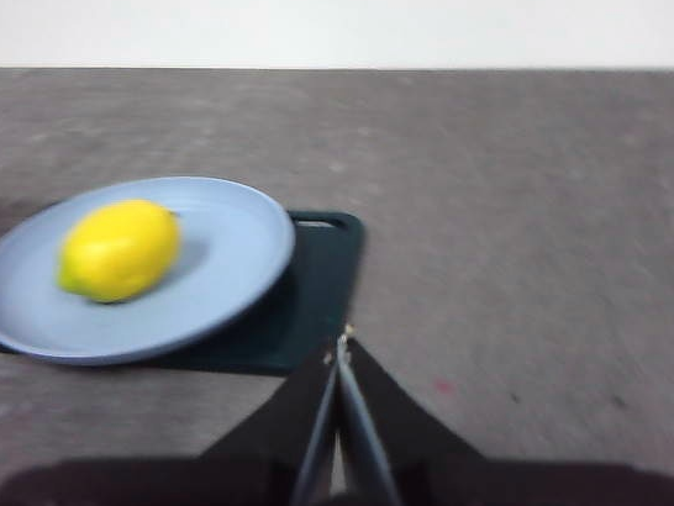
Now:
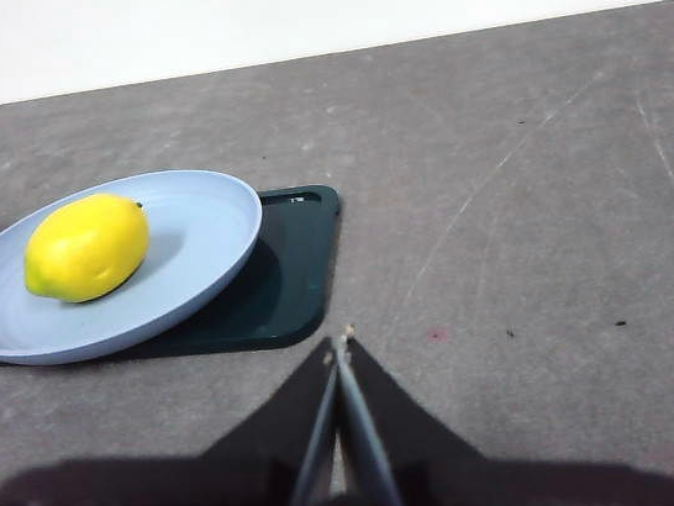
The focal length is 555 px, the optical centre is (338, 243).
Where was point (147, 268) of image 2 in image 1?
[173, 275]
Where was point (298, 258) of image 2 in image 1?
[318, 287]
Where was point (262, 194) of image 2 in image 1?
[290, 214]
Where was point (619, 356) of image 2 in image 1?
[614, 439]
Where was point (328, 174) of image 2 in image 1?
[356, 201]
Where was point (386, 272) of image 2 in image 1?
[402, 314]
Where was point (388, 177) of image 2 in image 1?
[412, 213]
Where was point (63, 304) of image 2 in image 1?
[89, 301]
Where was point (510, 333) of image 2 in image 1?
[513, 396]
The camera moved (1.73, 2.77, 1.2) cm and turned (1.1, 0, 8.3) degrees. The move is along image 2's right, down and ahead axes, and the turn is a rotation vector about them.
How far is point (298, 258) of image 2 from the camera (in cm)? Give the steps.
Same point in image 1: (318, 287)
Lens distortion: small
With the camera's turn undone = (318, 287) rotated by (-1.1, 0, -8.3) degrees = (325, 300)
Disparity in y = 300 - 258 = 42 px
Pixels from centre = 300 - 243 = 57 px
Depth = (focal length × move down - pixels from centre × move ahead) / disparity = (555 × 2.77 - 57 × 1.2) / 42 = (1537.35 - 68.4) / 42 = 1468.95 / 42 = 35.0 cm
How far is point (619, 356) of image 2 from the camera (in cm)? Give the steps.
Same point in image 1: (614, 439)
Lens distortion: small
With the camera's turn undone = (614, 439) rotated by (-1.1, 0, -8.3) degrees = (642, 409)
Disparity in y = 409 - 356 = 53 px
Pixels from centre = 409 - 243 = 166 px
Depth = (focal length × move down - pixels from centre × move ahead) / disparity = (555 × 2.77 - 166 × 1.2) / 53 = (1537.35 - 199.2) / 53 = 1338.15 / 53 = 25.2 cm
